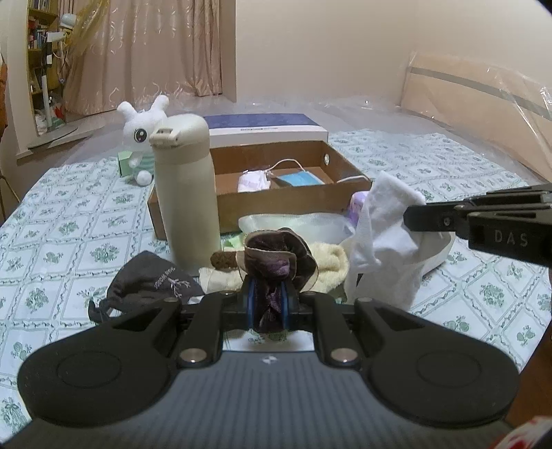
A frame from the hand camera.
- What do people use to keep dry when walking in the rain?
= An umbrella or raincoat
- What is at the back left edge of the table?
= It is a white plush toy with long ears.
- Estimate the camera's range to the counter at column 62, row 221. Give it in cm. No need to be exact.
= 38
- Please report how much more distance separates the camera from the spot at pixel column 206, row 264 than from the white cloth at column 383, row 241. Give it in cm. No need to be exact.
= 12
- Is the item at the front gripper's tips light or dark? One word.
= Dark
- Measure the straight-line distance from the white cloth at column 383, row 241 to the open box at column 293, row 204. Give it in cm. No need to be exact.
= 19
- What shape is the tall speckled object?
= It is a cylinder with a rounded top.
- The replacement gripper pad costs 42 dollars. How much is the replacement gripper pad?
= 42 dollars
